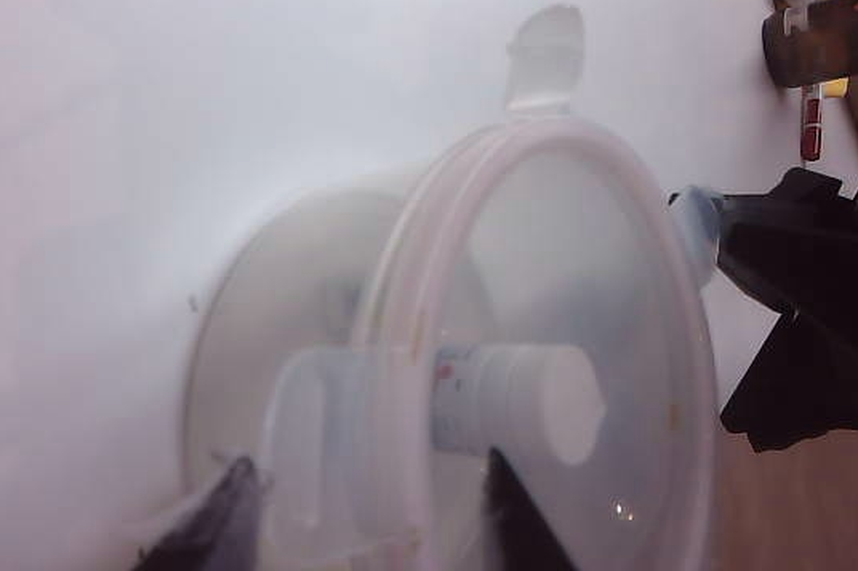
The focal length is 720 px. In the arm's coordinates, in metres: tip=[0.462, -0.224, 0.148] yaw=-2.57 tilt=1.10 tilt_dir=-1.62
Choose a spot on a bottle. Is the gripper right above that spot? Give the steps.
Bottle: pixel (517, 400)
Going straight down, the gripper lands at: (35, 446)
Error right in the picture: about 0.099 m
Error up in the picture: about 0.014 m
Picture right, in the arm's axes = (cos(yaw), sin(yaw)) = (cos(-2.57), sin(-2.57)) = (-0.841, -0.541)
Picture up, in the arm's axes = (-sin(yaw), cos(yaw)) = (0.541, -0.841)
Move = error right * picture right + error up * picture up = 0.099 * (-0.841, -0.541) + 0.014 * (0.541, -0.841) = (-0.076, -0.065) m
Target = tip + move = (0.462, -0.224) + (-0.076, -0.065) = (0.386, -0.289) m
Length of the move = sqrt((-0.076)^2 + (-0.065)^2) = 0.100 m
Lined up (within 0.02 m)? 0.100 >= 0.02, so no
